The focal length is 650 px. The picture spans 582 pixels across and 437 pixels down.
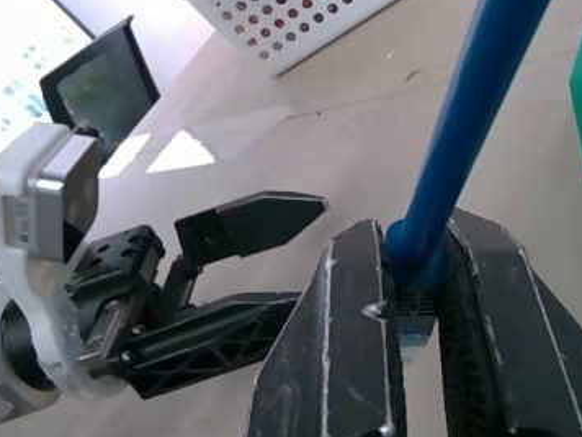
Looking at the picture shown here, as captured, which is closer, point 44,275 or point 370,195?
point 44,275

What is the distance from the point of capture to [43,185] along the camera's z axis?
24.2cm

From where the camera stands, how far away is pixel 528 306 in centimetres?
7.0

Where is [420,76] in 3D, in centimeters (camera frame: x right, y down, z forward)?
(8.1, -8.8, 38.9)

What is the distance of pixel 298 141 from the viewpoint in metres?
0.45

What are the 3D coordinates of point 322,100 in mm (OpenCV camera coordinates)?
(24, -85, 463)

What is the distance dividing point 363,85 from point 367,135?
0.211ft

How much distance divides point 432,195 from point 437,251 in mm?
11

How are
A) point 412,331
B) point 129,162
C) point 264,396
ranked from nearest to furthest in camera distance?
point 264,396 < point 412,331 < point 129,162

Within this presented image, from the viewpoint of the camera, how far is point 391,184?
13.06 inches

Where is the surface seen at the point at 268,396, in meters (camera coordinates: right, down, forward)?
(-0.002, 0.018, 0.066)

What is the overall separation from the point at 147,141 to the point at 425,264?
25.39 inches

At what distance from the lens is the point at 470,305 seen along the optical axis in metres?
0.07

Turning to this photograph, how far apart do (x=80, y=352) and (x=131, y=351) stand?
0.067 feet

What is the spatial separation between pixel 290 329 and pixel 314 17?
1.563 feet

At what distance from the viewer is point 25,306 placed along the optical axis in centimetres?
25.9

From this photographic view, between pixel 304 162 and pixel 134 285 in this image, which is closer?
pixel 134 285

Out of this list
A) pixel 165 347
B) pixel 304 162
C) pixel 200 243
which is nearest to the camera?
pixel 165 347

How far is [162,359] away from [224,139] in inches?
12.24

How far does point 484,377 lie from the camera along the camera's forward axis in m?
0.06

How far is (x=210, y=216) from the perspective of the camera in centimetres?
33.2

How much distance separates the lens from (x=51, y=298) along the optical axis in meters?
0.26

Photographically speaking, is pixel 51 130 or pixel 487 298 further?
pixel 51 130
